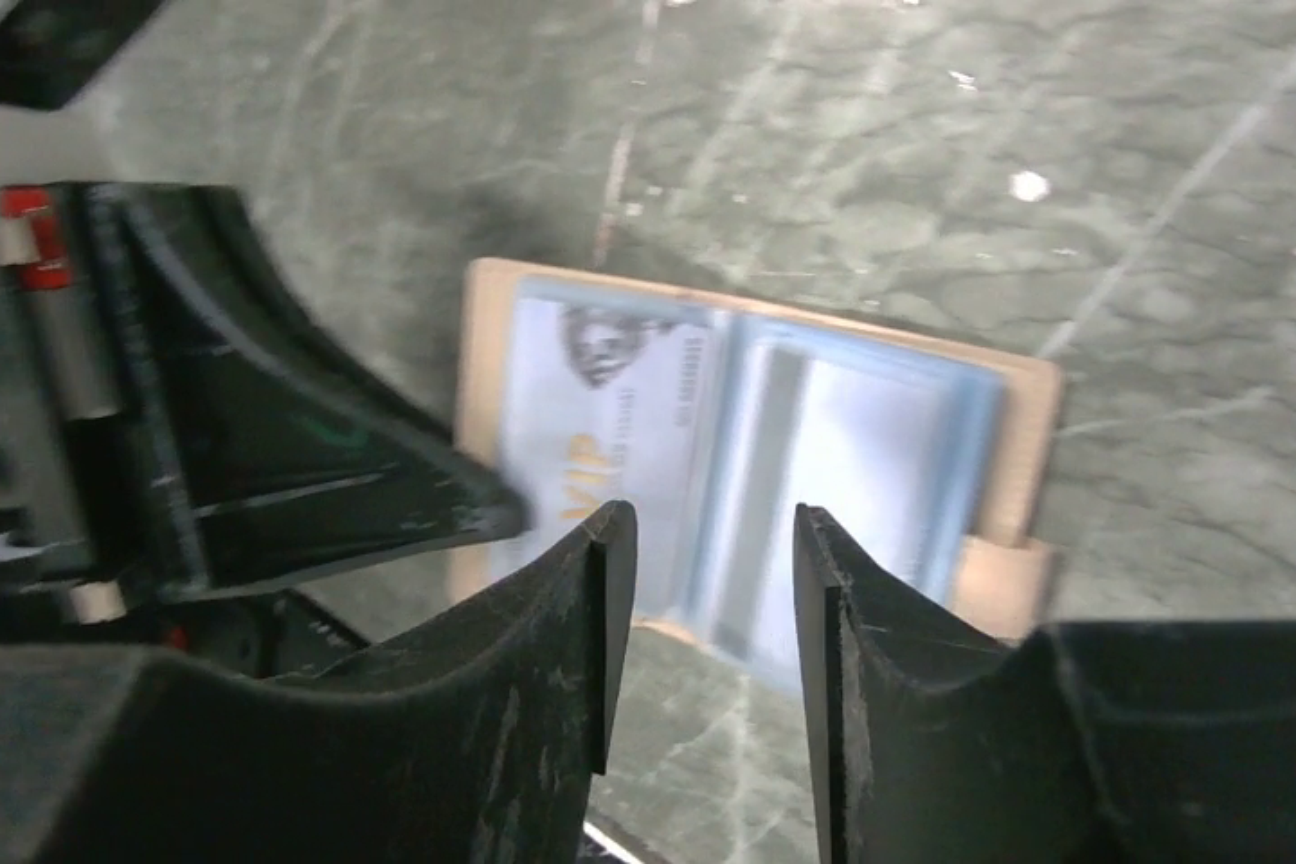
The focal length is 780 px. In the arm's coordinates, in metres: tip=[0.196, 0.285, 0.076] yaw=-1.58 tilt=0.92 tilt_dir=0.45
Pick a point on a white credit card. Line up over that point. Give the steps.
White credit card: pixel (609, 369)
Going straight down, the gripper lands at: (833, 487)
Error right in the picture ≈ -0.059 m
Error up in the picture ≈ 0.029 m
Picture right, in the arm's axes = (cos(yaw), sin(yaw)) = (cos(-1.58), sin(-1.58)) = (-0.009, -1.000)
Picture up, in the arm's axes = (-sin(yaw), cos(yaw)) = (1.000, -0.009)
Move = error right × picture right + error up × picture up = -0.059 × (-0.009, -1.000) + 0.029 × (1.000, -0.009) = (0.030, 0.059) m
Goal = tip + move = (0.196, 0.285) + (0.030, 0.059) = (0.226, 0.344) m
Length of the move = √(0.030² + 0.059²) = 0.066 m
Lined up before the move (within 0.02 m)? 0.066 ≥ 0.02, so no
